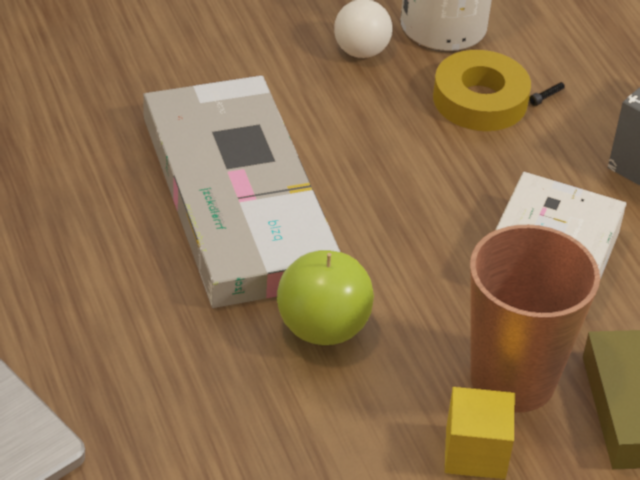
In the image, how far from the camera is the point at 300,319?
1125mm

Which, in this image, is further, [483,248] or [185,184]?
[185,184]

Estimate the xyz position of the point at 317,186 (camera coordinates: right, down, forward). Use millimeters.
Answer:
(-2, -37, 1261)

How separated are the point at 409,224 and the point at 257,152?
0.115m

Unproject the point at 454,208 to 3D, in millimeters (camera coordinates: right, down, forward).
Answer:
(92, -22, 1253)

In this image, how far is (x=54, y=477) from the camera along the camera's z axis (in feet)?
3.484

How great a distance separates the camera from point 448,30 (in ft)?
4.449

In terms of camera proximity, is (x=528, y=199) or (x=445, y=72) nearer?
(x=528, y=199)

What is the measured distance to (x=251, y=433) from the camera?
1101 millimetres

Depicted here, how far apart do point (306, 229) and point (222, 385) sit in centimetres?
12.9

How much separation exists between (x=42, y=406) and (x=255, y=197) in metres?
0.215

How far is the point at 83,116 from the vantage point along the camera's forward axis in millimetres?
1298

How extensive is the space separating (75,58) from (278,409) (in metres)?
0.363

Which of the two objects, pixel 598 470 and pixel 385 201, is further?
pixel 385 201

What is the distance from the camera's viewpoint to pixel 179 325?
3.808 feet

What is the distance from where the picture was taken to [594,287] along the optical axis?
106.8cm

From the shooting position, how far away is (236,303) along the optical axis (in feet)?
3.858

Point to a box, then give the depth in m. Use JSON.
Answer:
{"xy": [236, 185], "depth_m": 1.221}

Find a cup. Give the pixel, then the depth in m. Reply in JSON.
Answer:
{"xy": [529, 285], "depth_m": 1.127}
